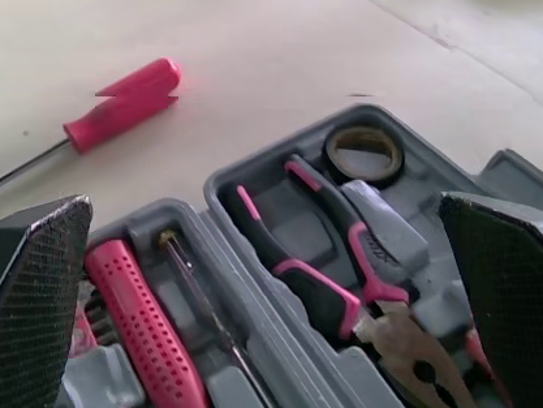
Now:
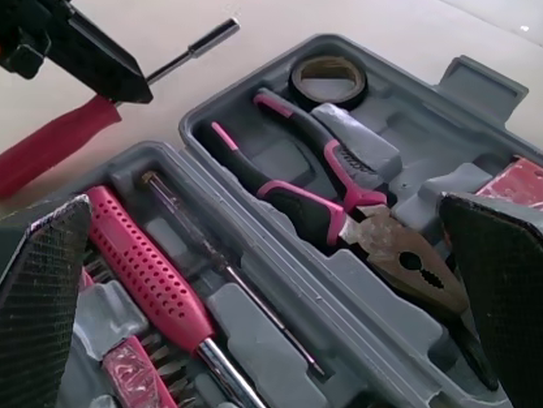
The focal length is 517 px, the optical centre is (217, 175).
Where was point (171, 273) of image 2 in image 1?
[174, 345]
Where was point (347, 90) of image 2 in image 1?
[381, 167]
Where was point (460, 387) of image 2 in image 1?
out of view
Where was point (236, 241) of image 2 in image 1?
[245, 321]
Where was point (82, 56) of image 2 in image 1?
moved
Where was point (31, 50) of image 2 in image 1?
moved
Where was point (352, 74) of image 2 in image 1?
[389, 151]
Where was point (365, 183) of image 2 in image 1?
[387, 275]
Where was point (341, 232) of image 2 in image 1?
[355, 328]
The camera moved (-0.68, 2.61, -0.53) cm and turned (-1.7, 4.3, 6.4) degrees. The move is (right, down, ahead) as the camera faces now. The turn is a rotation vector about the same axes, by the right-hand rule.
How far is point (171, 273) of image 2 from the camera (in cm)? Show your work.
In image 1: (174, 345)
Lens distortion: small
Corrected for the turn = (174, 345) rotated by (1.7, -4.3, -6.4) degrees = (154, 335)
Disparity in y = 335 − 273 = 62 px
Pixels from centre = 335 − 175 = 160 px
Depth = (focal length × move down − pixels from centre × move ahead) / disparity = (517 × 2.61 − 160 × (-0.53)) / 62 = (1349.37 − (-84.8)) / 62 = 1434.17 / 62 = 23.1 cm
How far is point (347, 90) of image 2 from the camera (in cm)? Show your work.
In image 1: (381, 167)
Lens distortion: small
Corrected for the turn = (381, 167) rotated by (1.7, -4.3, -6.4) degrees = (337, 136)
Disparity in y = 136 − 90 = 46 px
Pixels from centre = 136 − 175 = -39 px
Depth = (focal length × move down − pixels from centre × move ahead) / disparity = (517 × 2.61 − (-39) × (-0.53)) / 46 = (1349.37 − 20.67) / 46 = 1328.7 / 46 = 28.9 cm
